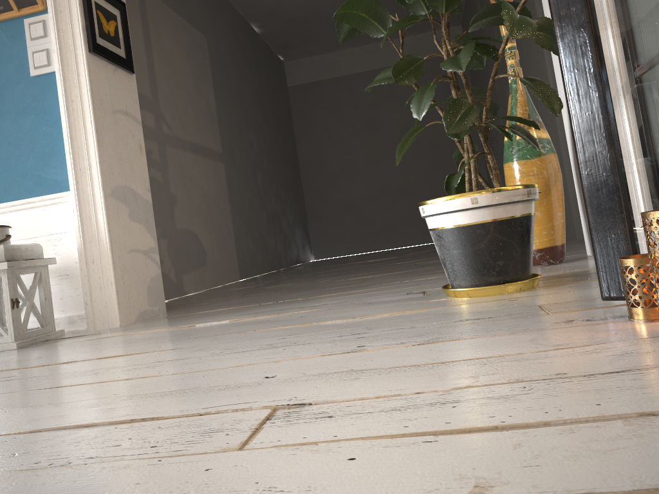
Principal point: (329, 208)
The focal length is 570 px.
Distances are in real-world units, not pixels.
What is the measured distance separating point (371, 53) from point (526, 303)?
290 inches

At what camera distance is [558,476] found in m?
0.46

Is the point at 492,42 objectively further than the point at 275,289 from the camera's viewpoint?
Yes

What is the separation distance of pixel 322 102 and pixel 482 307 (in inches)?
285

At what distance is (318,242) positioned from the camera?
8.36m

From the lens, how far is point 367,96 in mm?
8301

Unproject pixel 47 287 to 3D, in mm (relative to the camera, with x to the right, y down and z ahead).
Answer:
(-1151, 324, 2328)

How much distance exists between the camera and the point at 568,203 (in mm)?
3634

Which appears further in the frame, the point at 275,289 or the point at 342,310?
the point at 275,289

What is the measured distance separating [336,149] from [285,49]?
1.59m

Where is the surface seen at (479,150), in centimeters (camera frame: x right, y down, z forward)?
(210, -81, 800)

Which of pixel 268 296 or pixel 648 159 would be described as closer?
pixel 648 159

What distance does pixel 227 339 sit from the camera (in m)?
1.52

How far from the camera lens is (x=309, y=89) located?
846 cm

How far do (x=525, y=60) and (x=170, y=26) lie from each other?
2.75 meters

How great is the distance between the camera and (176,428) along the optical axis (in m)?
0.76

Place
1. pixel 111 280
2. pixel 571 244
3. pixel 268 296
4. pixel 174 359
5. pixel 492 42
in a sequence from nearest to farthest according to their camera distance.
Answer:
pixel 174 359 < pixel 111 280 < pixel 268 296 < pixel 571 244 < pixel 492 42

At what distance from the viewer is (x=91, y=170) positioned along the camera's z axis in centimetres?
240

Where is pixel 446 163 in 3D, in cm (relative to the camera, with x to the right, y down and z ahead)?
(166, -64, 807)

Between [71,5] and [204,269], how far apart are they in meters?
2.37

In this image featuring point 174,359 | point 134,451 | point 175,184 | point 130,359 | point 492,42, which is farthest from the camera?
point 492,42

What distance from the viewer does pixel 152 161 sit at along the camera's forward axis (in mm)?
3834

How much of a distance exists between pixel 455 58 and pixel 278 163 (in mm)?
5821
